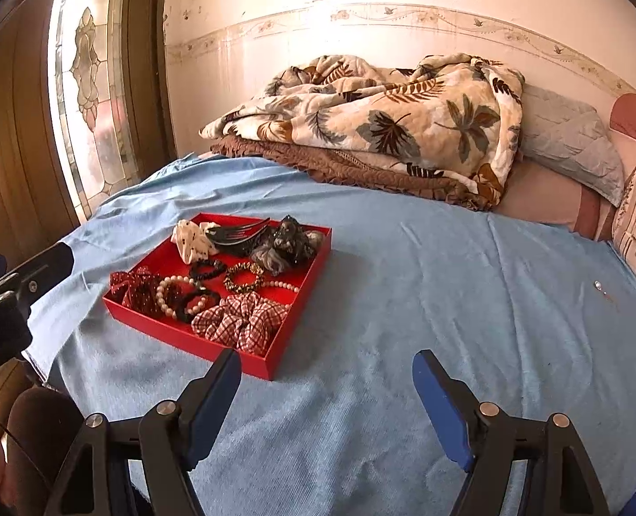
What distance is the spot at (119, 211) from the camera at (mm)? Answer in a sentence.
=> Relative to the camera, the spot at (119, 211) sits at a depth of 549 mm.
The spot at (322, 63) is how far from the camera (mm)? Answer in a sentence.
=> From the viewpoint of this photo, the spot at (322, 63) is 744 mm away.
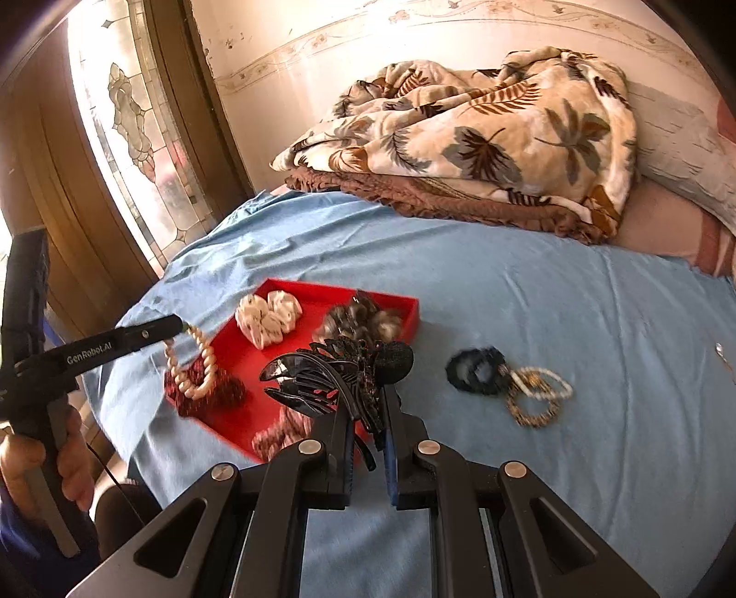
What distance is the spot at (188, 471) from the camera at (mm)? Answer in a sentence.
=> Relative to the camera, the spot at (188, 471) sits at a depth of 232 mm.
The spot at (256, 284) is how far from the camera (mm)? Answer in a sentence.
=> From the viewpoint of this photo, the spot at (256, 284) is 470 mm away.
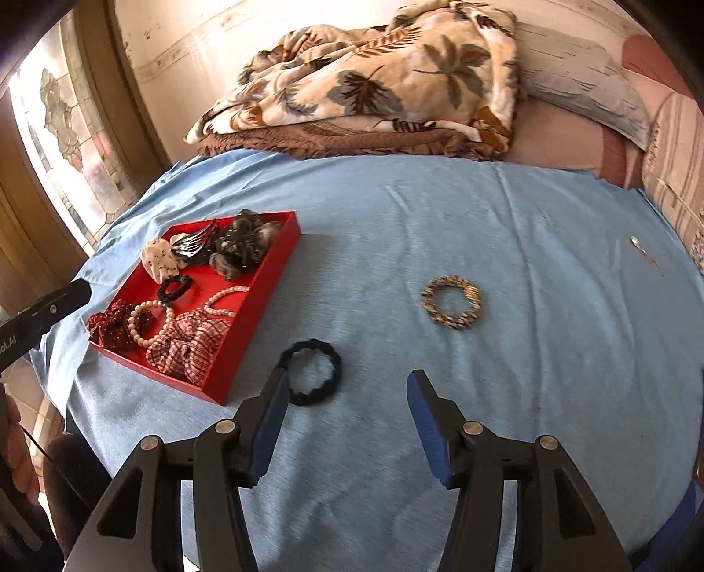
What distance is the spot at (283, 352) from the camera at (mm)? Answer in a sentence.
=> Relative to the camera, the spot at (283, 352) sits at a depth of 227 mm.
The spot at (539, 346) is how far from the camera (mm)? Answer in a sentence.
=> From the viewpoint of this photo, the spot at (539, 346) is 190 mm away.
